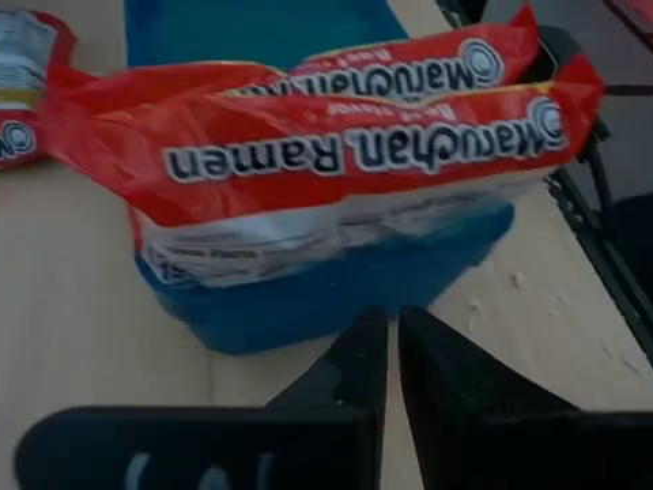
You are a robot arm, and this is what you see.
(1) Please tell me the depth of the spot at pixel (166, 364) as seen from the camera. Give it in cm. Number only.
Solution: 18.5
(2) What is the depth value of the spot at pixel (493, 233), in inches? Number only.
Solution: 5.9
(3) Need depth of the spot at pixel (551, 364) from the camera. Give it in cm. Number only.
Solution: 20.0
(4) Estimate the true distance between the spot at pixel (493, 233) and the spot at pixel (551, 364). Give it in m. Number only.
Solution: 0.093
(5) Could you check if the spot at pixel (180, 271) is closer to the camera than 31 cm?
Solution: yep
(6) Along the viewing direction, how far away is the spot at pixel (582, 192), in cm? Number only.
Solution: 26.1
